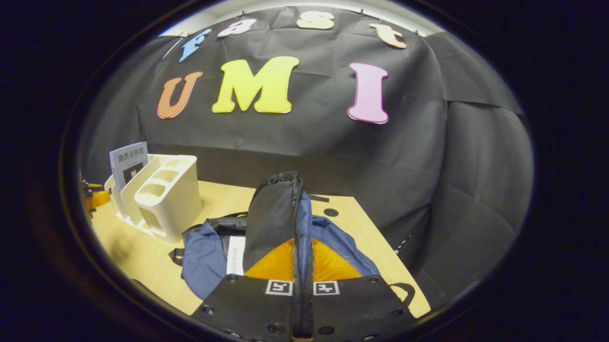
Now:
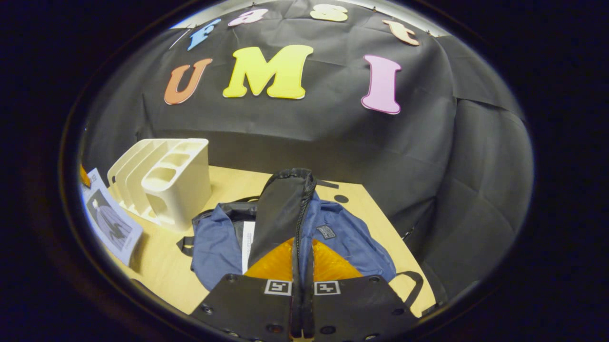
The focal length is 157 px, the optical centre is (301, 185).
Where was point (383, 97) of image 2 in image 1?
[370, 107]
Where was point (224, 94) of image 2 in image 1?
[213, 109]
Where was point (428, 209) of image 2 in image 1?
[424, 217]
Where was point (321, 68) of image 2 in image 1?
[307, 80]
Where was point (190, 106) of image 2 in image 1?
[181, 121]
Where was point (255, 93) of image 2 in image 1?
[242, 108]
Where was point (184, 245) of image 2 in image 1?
[175, 256]
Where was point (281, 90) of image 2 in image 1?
[268, 104]
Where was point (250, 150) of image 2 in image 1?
[240, 166]
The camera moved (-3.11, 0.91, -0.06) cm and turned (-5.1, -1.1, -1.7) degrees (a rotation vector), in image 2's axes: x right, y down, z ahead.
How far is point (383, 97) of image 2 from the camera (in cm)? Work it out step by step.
Same point in image 1: (370, 107)
Lens distortion: too large to triangulate
Estimated depth ≈ 44.9 cm
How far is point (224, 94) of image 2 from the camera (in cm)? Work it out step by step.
Same point in image 1: (213, 109)
Lens distortion: too large to triangulate
Estimated depth ≈ 51.2 cm
